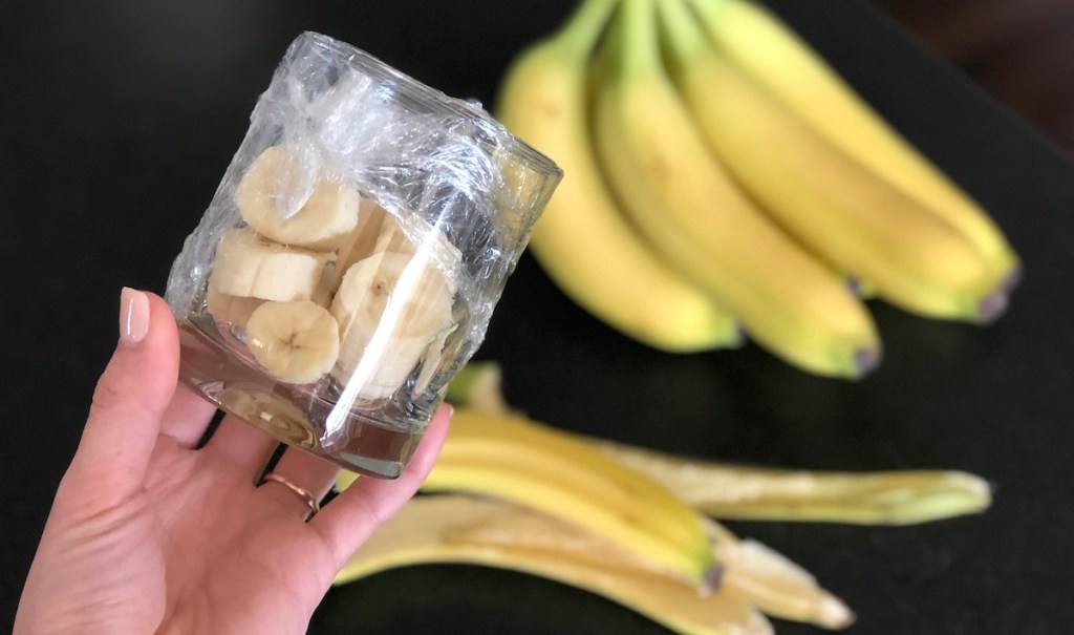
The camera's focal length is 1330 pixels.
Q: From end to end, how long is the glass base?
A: 0.07 m
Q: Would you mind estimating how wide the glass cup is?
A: 0.08 m
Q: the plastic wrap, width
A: 0.08 m
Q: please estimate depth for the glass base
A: 0.35 m
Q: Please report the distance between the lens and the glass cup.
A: 0.34 m
